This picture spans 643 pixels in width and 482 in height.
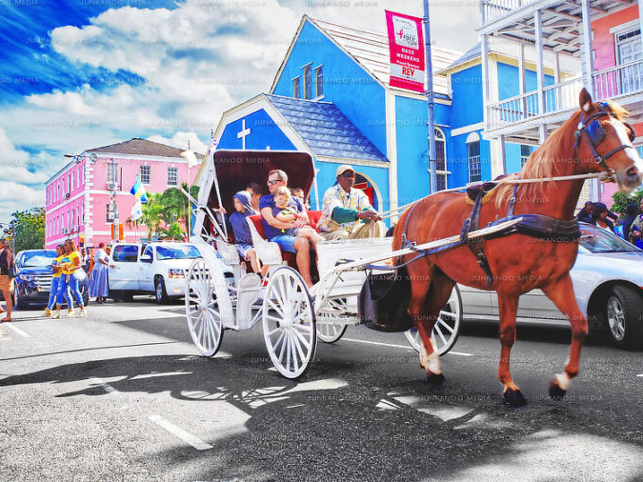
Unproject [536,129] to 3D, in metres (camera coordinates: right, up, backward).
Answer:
(7.18, 3.73, -18.45)

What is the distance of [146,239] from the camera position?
48.7 metres

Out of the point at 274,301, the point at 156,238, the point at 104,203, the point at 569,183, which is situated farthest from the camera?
the point at 104,203

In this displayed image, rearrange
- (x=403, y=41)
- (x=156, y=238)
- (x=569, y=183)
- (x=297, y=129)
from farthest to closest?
(x=156, y=238)
(x=297, y=129)
(x=403, y=41)
(x=569, y=183)

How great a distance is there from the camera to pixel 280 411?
4429 mm

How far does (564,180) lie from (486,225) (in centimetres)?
69

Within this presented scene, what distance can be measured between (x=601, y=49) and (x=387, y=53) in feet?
33.5

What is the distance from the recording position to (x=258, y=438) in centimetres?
376

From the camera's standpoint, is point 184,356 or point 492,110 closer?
point 184,356

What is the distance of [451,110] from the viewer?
24.2m

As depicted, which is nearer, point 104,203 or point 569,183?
point 569,183

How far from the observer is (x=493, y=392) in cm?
471

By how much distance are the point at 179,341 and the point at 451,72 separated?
762 inches

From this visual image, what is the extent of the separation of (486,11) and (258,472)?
1890 centimetres

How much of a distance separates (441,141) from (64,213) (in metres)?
47.1

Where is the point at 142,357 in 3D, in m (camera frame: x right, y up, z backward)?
(-2.29, -1.49, -7.26)

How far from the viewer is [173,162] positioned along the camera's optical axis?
53.4 meters

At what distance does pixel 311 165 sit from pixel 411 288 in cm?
349

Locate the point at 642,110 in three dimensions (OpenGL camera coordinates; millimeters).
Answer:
(9290, 3792, -15903)

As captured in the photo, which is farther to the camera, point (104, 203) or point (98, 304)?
point (104, 203)

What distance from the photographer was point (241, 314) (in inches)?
256

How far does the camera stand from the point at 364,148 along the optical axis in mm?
22951

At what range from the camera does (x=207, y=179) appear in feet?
26.2
